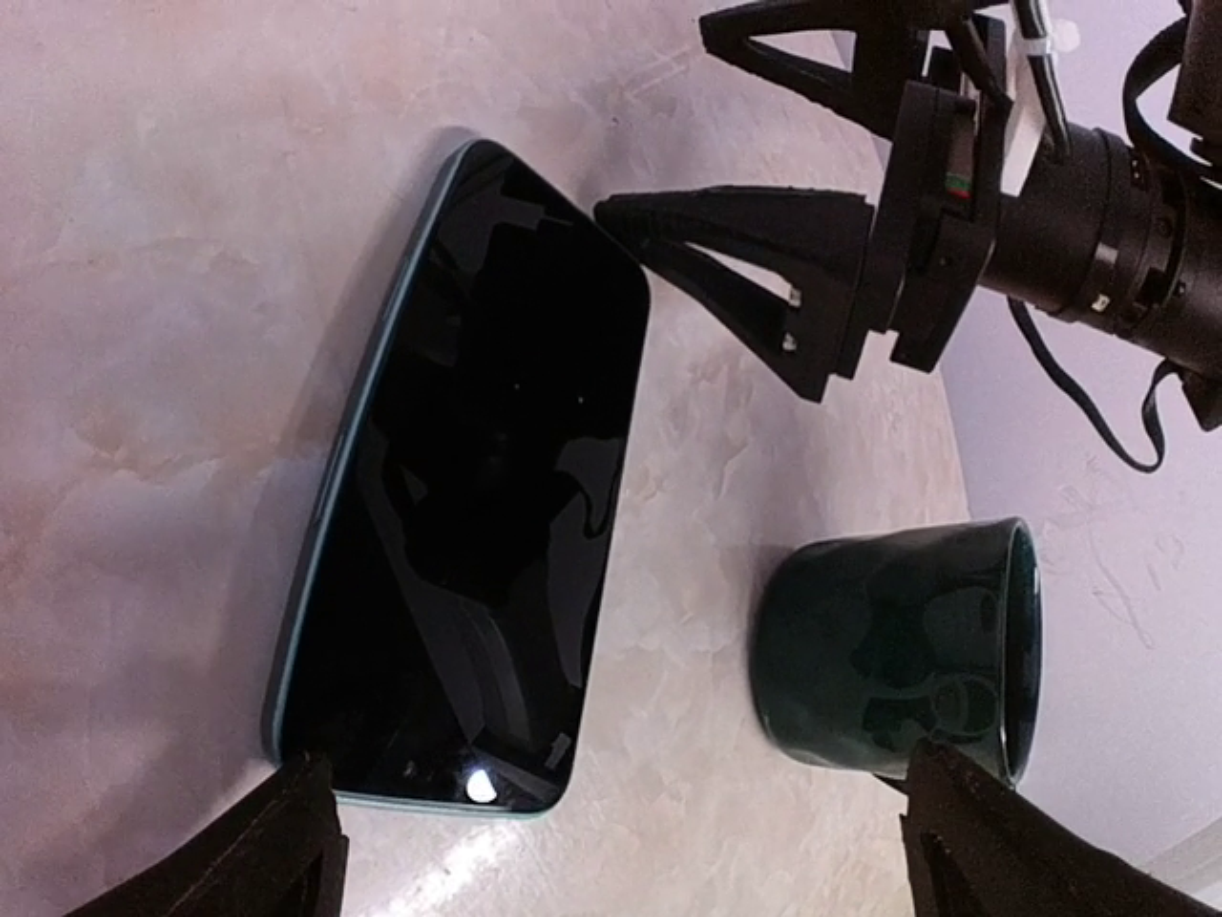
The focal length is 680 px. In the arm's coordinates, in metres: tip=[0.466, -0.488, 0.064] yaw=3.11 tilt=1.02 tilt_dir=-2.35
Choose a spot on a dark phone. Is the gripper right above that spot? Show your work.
Dark phone: pixel (447, 591)
Where the gripper would land: (451, 750)
Offset right in the picture: about -0.001 m
Offset up in the picture: about 0.033 m
Picture right, in the arm's axes = (cos(yaw), sin(yaw)) = (cos(3.11), sin(3.11)) = (-1.000, 0.032)
Picture up, in the arm's axes = (-sin(yaw), cos(yaw)) = (-0.032, -1.000)
Move = offset right * picture right + offset up * picture up = -0.001 * (-1.000, 0.032) + 0.033 * (-0.032, -1.000) = (0.000, -0.033) m
Target = tip + move = (0.466, -0.488) + (0.000, -0.033) = (0.466, -0.521) m
Distance to move = sqrt(0.000^2 + (-0.033)^2) = 0.033 m
Lined up (within 0.02 m)? 0.033 >= 0.02, so no
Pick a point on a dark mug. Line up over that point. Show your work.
Dark mug: pixel (892, 640)
Where the gripper would land: (451, 750)
Offset right in the picture: about 0.118 m
Offset up in the picture: about 0.016 m
Picture right, in the arm's axes = (cos(yaw), sin(yaw)) = (cos(3.11), sin(3.11)) = (-1.000, 0.032)
Picture up, in the arm's axes = (-sin(yaw), cos(yaw)) = (-0.032, -1.000)
Move = offset right * picture right + offset up * picture up = 0.118 * (-1.000, 0.032) + 0.016 * (-0.032, -1.000) = (-0.119, -0.012) m
Target = tip + move = (0.466, -0.488) + (-0.119, -0.012) = (0.347, -0.500) m
Distance to move = sqrt((-0.119)^2 + (-0.012)^2) = 0.120 m
Lined up to begin with (within 0.02 m)? 0.120 >= 0.02, so no
